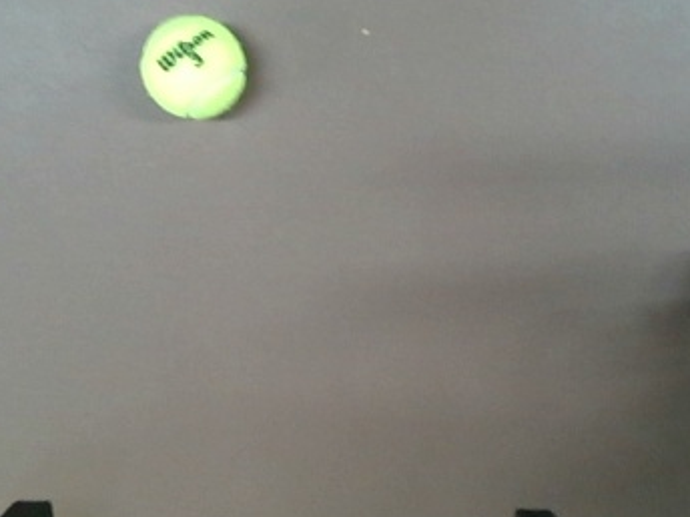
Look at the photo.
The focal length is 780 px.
**Any idea how wide the ball near x=191, y=61 is?
A. 68 millimetres
B. 33 millimetres
C. 16 millimetres**
A

**How far away does the ball near x=191, y=61 sit from the point where this was shot?
A. 1040 millimetres
B. 2171 millimetres
C. 4532 millimetres
D. 498 millimetres**
D

